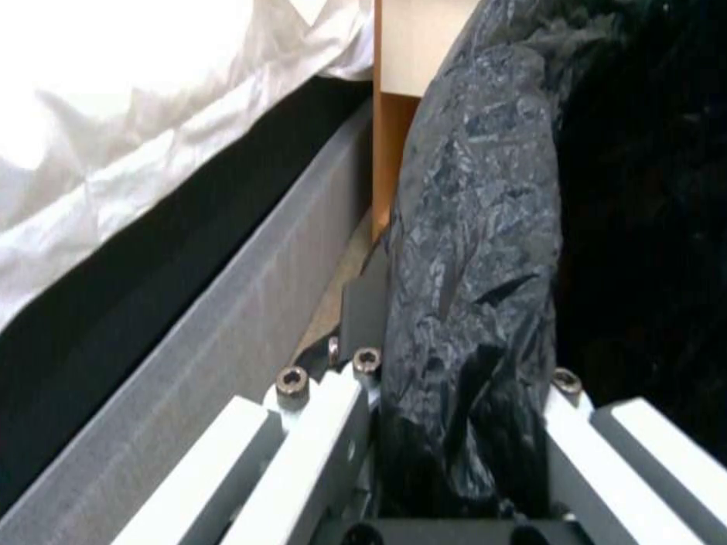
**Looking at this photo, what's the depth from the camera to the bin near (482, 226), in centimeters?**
9.0

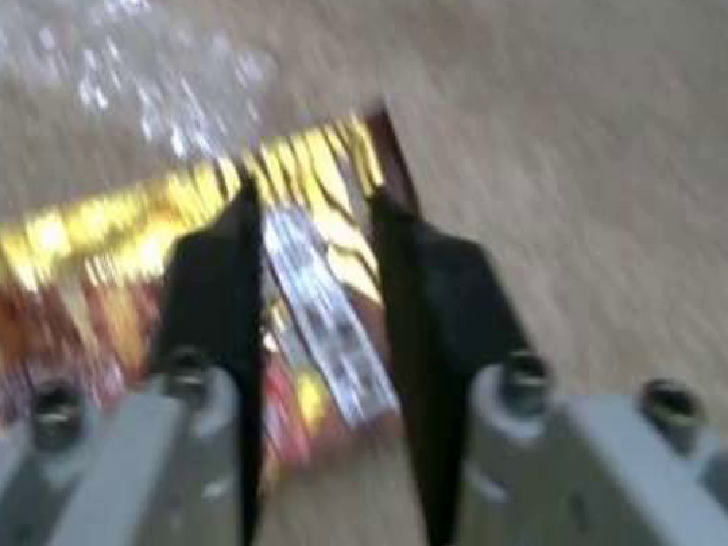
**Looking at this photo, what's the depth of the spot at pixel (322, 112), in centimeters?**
23.9

